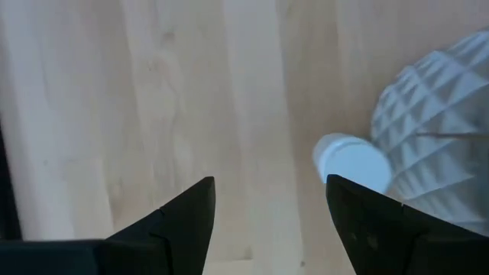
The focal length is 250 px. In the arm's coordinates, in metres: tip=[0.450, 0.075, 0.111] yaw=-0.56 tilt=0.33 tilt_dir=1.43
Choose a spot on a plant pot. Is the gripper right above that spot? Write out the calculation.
Plant pot: at (435, 137)
Going straight down, the gripper lands at: (276, 155)
Gap right in the image ≈ 0.075 m
Gap up in the image ≈ 0.020 m
Image right, in the arm's axes = (cos(yaw), sin(yaw)) = (cos(-0.56), sin(-0.56)) = (0.847, -0.531)
Image up, in the arm's axes = (-sin(yaw), cos(yaw)) = (0.531, 0.847)
Move = gap right × image right + gap up × image up = 0.075 × (0.847, -0.531) + 0.020 × (0.531, 0.847) = (0.074, -0.023) m
Goal = tip + move = (0.450, 0.075) + (0.074, -0.023) = (0.524, 0.052) m
Distance to move = √(0.074² + (-0.023)²) = 0.077 m
Lined up (within 0.02 m)? 0.077 ≥ 0.02, so no
